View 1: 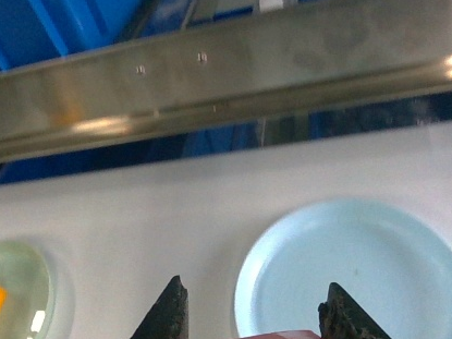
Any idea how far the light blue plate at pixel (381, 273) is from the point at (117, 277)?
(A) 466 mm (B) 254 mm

(B) 254 mm

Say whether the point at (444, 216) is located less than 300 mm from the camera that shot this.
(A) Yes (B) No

(B) No

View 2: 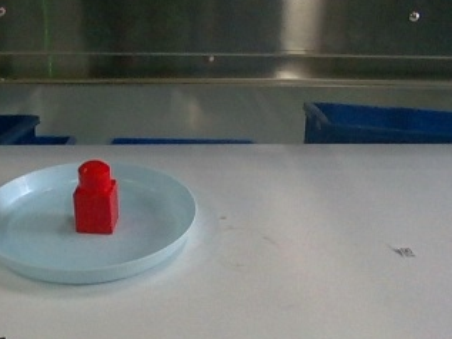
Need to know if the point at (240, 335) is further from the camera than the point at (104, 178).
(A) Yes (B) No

(B) No

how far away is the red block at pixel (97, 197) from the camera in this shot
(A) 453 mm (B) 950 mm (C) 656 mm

(A) 453 mm

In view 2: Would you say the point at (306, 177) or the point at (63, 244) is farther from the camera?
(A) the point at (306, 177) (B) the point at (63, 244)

(A) the point at (306, 177)

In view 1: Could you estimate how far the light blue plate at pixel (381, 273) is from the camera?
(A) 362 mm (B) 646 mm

(A) 362 mm

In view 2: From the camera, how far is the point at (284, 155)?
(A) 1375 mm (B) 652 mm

(B) 652 mm

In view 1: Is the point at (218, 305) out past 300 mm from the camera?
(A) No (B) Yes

(B) Yes

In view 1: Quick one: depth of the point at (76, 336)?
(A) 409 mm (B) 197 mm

(A) 409 mm

